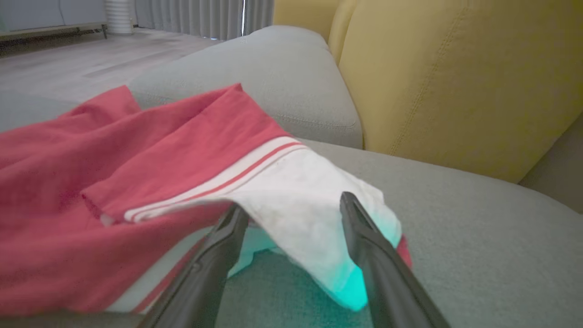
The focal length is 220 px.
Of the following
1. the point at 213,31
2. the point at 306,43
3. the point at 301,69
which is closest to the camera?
the point at 301,69

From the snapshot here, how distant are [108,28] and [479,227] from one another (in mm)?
3642

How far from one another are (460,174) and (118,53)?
2637 millimetres

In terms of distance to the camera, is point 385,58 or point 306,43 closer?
point 385,58

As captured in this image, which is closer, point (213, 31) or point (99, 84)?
point (99, 84)

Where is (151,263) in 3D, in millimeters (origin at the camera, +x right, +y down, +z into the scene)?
(-70, 41, 111)

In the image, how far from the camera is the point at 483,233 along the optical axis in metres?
0.199

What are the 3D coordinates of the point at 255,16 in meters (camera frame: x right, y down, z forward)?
(-0.497, -2.261, 3.014)

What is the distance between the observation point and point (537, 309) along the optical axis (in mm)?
144

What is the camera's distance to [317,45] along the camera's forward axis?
4.286 feet

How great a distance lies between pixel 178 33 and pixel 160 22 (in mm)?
300

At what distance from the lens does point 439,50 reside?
33.7 centimetres

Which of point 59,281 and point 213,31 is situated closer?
point 59,281

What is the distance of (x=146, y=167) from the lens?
5.39 inches

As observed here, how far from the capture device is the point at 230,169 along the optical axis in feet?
0.476

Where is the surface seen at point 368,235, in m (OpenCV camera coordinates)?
(0.028, 0.019, 0.081)

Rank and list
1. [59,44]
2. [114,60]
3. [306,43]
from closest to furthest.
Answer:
[306,43]
[114,60]
[59,44]

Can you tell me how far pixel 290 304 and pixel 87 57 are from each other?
250.1 cm

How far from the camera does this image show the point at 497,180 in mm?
335

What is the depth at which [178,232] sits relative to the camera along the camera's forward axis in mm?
116

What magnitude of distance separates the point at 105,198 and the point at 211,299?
0.098 meters

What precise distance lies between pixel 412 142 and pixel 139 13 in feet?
13.793

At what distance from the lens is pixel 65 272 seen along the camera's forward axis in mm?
92
